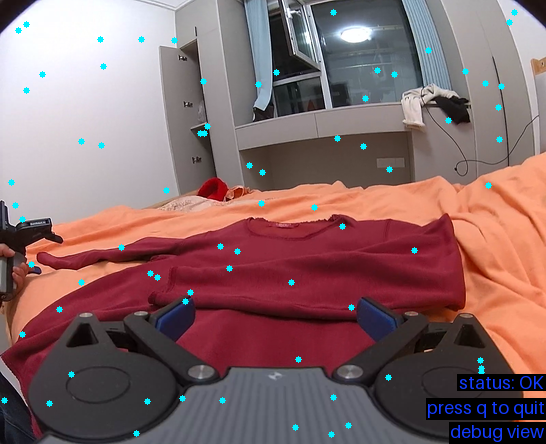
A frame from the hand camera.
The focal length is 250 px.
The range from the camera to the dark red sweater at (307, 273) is 1 foot.
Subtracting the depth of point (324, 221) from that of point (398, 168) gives 5 feet.
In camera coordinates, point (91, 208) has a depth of 5 feet.
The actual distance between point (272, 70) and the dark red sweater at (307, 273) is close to 8 feet.
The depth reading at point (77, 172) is 4 feet.
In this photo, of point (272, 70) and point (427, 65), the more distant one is point (272, 70).
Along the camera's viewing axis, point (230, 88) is 6 feet out.
